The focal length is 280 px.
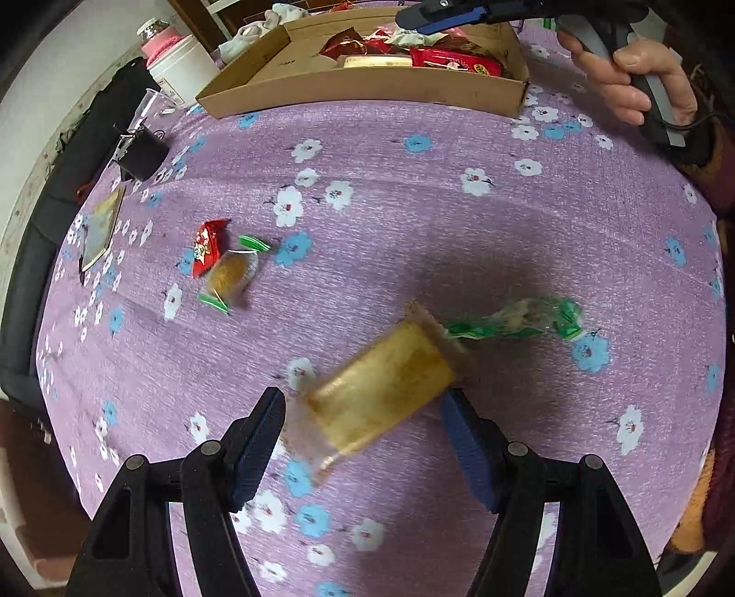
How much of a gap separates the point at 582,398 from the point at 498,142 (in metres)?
0.162

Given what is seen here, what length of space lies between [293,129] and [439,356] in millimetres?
202

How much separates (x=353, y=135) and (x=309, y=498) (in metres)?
0.228

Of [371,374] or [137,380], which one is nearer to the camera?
[371,374]

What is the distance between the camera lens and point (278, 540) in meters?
0.118

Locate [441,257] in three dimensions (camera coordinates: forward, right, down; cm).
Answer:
(13.7, 3.9, -3.0)

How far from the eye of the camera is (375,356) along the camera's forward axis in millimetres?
125

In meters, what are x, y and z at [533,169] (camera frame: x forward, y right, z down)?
(0.135, 0.106, -0.092)

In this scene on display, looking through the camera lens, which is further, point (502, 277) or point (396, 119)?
point (396, 119)

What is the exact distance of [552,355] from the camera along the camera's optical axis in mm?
113

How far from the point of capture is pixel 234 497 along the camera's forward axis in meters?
0.060

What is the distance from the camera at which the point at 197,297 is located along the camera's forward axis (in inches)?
6.63

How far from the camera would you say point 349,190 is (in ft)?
0.518

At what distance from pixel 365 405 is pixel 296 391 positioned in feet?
0.129

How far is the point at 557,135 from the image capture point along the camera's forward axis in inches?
5.43

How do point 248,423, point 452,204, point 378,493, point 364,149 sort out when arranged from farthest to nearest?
point 364,149
point 452,204
point 378,493
point 248,423

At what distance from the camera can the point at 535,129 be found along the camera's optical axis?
14.3cm

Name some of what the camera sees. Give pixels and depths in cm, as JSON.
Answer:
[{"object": "cardboard box", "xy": [368, 87], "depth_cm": 16.4}]
